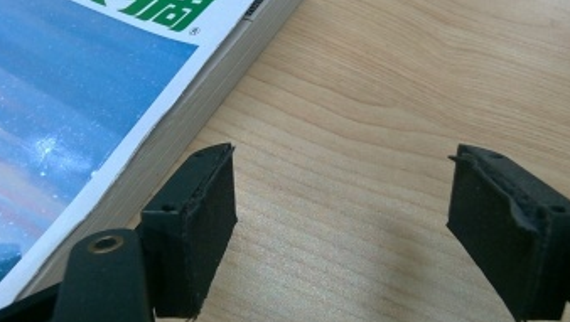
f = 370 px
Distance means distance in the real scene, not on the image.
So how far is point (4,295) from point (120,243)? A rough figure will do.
5 centimeters
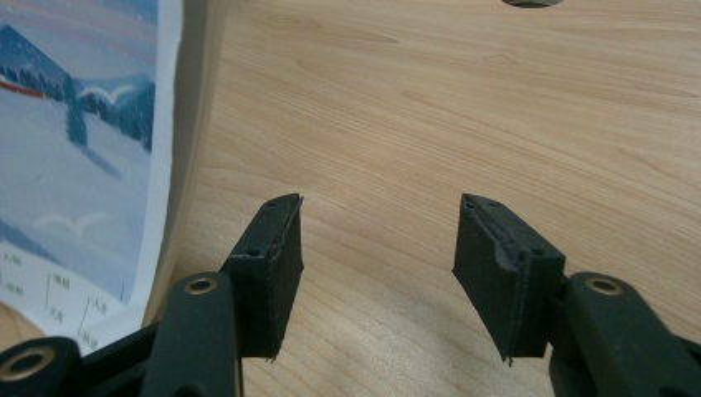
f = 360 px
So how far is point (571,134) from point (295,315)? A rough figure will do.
16 centimeters
